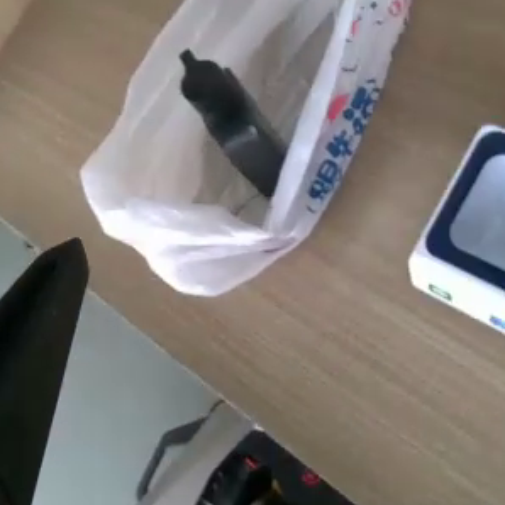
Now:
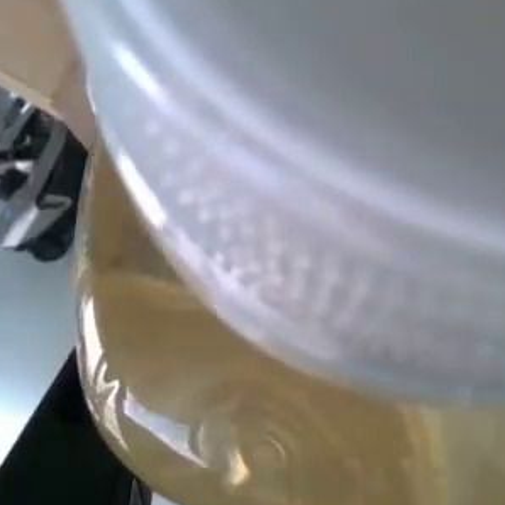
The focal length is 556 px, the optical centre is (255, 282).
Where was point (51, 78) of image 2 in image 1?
out of view
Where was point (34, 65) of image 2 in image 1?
out of view
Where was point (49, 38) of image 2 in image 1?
out of view
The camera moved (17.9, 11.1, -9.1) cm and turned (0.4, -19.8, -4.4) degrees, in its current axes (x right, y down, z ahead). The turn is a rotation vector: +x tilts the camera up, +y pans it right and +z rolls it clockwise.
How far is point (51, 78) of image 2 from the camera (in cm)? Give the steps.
Match in image 1: out of view, so can't triangulate
Depth ≈ 83.0 cm
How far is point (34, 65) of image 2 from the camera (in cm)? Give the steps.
Match in image 1: out of view, so can't triangulate
Depth ≈ 80.6 cm
